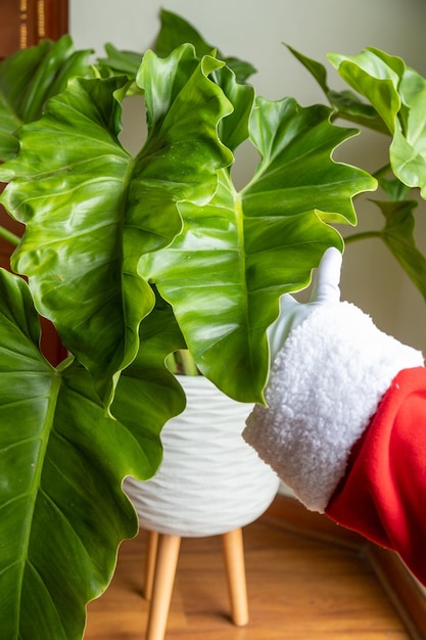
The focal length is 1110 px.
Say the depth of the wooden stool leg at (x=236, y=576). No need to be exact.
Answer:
1392 millimetres.
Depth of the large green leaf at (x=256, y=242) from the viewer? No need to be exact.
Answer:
It's about 905 millimetres away.
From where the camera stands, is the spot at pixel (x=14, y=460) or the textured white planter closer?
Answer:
Should be the spot at pixel (x=14, y=460).
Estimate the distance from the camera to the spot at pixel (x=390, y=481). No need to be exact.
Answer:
I'd estimate 836 millimetres.
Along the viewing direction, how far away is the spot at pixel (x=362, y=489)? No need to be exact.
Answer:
That's 841 millimetres.
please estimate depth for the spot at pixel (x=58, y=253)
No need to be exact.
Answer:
874 millimetres from the camera.
